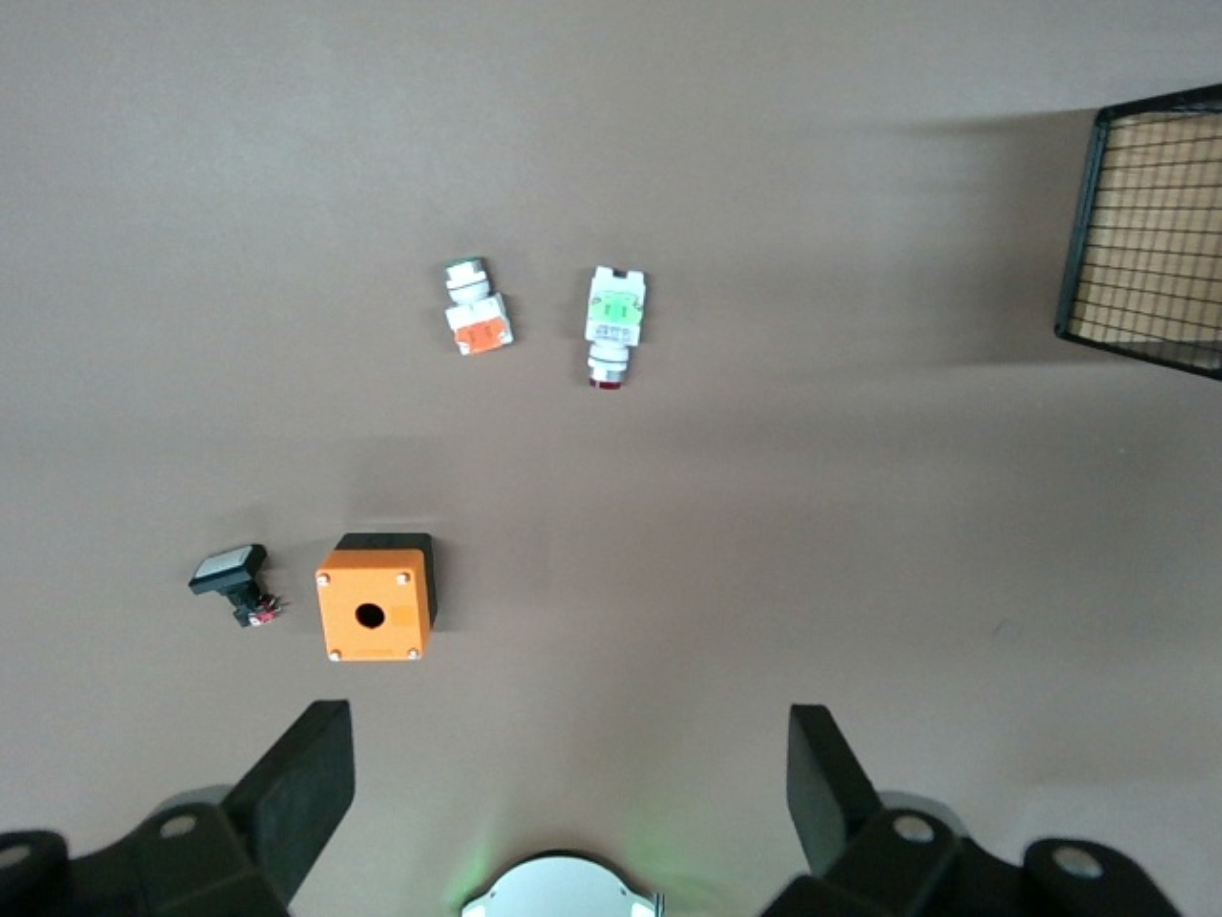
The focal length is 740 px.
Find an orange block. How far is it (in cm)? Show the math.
Location: (375, 581)
Edge pixels: (376, 533), (376, 660)
Apparent size = 660 − 533 = 127 px
True size ≈ 9.6 cm
Distance from the camera = focal length × true size / apparent size = 740 × 9.6 / 127 = 55.9 cm
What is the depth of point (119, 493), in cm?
56.7
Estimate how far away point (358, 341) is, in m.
0.536
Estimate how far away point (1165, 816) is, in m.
0.718
